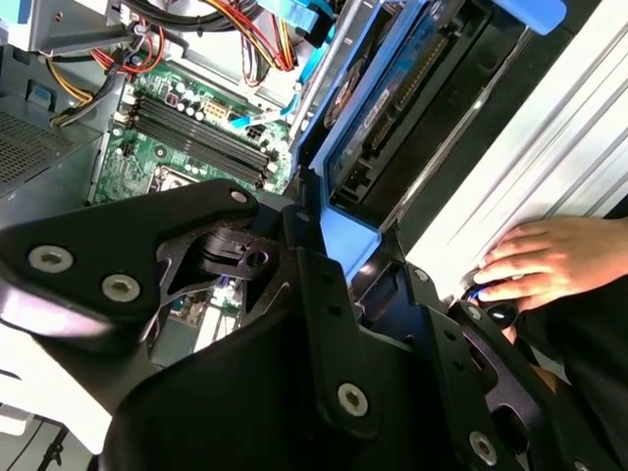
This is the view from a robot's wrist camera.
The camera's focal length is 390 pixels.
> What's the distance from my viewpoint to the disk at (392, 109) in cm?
13.1
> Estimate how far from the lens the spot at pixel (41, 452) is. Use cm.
111.3
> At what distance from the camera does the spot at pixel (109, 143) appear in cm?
38.2
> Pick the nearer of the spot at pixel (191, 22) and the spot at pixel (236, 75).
spot at pixel (191, 22)
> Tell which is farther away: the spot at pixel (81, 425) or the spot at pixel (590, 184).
spot at pixel (590, 184)
